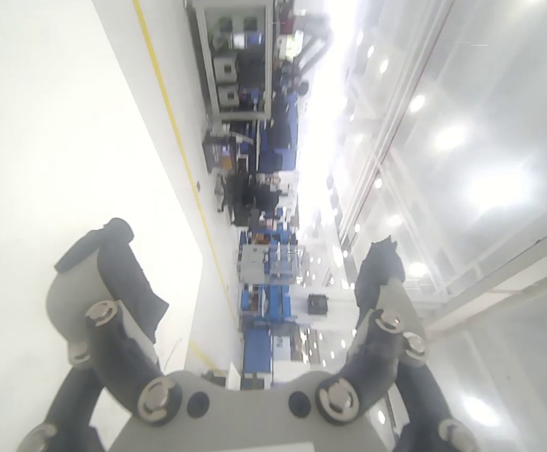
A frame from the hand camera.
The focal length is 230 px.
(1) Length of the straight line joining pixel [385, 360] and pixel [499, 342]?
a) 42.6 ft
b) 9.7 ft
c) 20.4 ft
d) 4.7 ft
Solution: c
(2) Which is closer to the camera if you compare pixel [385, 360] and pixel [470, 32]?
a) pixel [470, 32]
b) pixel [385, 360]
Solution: b
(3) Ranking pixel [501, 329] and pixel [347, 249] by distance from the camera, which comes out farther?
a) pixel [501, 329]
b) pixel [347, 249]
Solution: b
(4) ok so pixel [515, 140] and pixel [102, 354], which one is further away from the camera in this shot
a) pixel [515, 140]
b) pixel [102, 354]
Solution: a
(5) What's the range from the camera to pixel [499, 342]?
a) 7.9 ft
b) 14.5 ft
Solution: b
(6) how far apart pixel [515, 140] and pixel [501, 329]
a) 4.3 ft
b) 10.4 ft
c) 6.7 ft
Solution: b
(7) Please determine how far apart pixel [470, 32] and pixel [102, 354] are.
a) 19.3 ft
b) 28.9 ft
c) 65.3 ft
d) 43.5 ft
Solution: a
